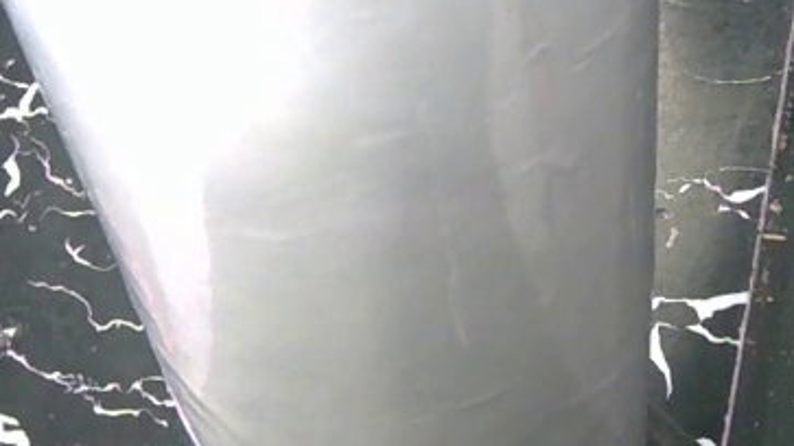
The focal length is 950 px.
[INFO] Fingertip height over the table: 172 millimetres
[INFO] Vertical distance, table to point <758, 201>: 0 millimetres
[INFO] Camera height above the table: 312 millimetres
